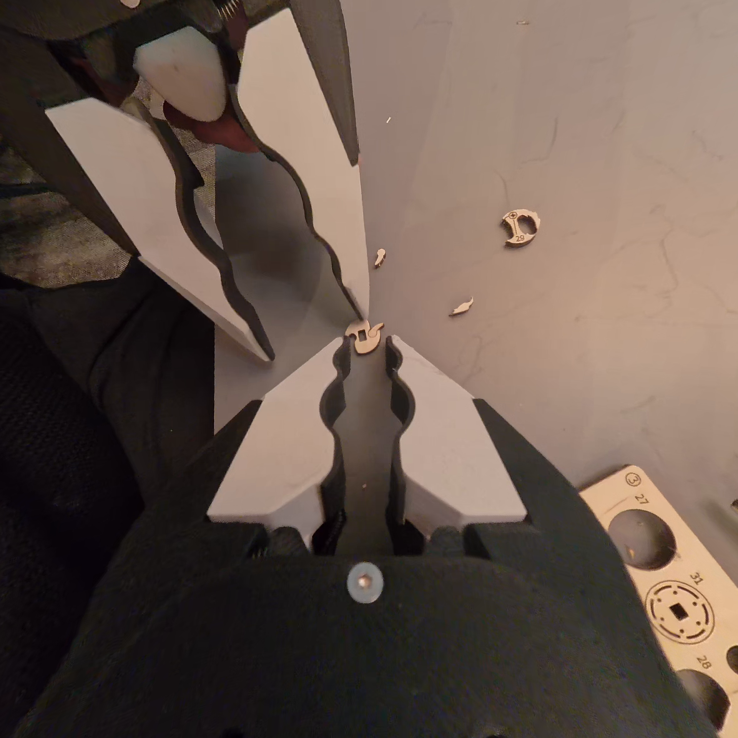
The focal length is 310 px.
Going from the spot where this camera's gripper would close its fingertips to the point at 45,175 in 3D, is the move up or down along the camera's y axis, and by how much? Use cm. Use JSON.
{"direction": "up", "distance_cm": 4.2}

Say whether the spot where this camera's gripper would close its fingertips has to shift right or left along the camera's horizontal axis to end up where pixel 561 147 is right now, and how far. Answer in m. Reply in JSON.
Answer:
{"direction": "right", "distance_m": 0.095}

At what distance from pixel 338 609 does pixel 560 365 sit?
0.441 feet

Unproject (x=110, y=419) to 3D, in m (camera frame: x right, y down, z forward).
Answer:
(-0.153, 0.030, 0.183)

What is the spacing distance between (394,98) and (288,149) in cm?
12.2

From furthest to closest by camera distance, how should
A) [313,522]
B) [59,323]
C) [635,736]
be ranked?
[59,323]
[313,522]
[635,736]

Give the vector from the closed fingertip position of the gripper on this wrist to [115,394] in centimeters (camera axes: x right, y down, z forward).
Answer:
(-15.4, 3.0, 3.5)

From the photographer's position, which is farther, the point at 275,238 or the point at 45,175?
the point at 275,238

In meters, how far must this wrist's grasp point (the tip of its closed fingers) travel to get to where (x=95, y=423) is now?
0.162

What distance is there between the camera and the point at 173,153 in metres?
0.096

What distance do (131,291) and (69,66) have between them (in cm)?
16.6

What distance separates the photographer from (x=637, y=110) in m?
0.149

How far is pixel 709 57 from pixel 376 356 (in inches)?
8.25

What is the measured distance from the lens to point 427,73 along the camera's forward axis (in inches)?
7.00

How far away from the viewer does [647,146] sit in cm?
14.5

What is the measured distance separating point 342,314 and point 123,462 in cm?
14.9

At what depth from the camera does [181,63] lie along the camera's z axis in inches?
3.93

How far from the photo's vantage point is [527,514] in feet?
0.209

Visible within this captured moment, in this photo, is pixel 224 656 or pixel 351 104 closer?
pixel 224 656

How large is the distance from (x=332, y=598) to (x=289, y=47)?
13.5 cm

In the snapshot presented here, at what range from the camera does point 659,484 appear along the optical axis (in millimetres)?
123

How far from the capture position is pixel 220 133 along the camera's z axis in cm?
13.2

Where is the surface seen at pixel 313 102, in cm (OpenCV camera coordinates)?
(-1.7, -8.3, 9.6)

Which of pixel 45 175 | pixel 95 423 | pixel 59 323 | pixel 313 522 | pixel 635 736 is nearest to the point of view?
pixel 635 736

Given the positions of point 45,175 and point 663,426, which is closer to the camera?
point 45,175

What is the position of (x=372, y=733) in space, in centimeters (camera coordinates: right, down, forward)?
(0.0, 4.3, 3.6)

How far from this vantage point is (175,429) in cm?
17.7
